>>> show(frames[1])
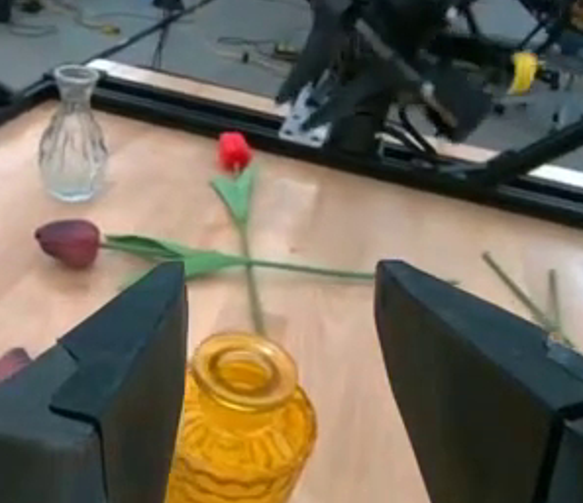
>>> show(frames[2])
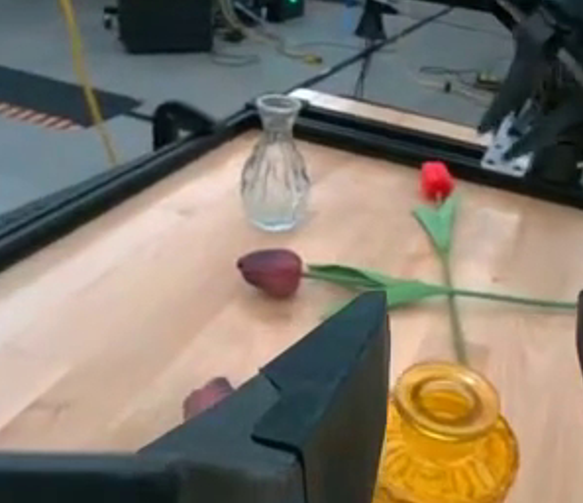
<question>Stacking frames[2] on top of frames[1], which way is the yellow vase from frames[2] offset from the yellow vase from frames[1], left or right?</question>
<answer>Right</answer>
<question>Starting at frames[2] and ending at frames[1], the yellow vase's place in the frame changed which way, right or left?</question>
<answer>Left</answer>
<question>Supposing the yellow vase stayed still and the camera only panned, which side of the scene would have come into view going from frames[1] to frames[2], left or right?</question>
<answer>Left</answer>
